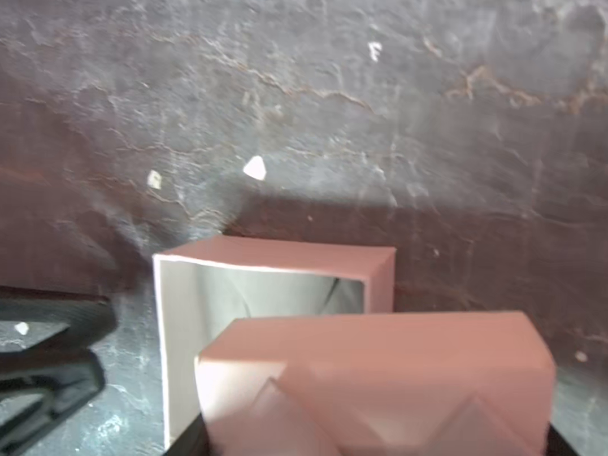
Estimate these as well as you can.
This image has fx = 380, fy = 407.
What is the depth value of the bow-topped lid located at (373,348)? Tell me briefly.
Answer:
That's 78 mm.
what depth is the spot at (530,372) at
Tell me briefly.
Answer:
That's 67 mm.
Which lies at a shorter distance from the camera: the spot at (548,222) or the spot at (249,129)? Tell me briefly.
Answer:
It's the spot at (548,222).
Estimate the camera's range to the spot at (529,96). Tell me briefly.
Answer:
Somewhere near 104 mm.
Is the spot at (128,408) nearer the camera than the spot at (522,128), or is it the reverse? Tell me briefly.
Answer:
I'd say the spot at (522,128).
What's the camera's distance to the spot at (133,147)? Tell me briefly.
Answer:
I'd estimate 172 mm.
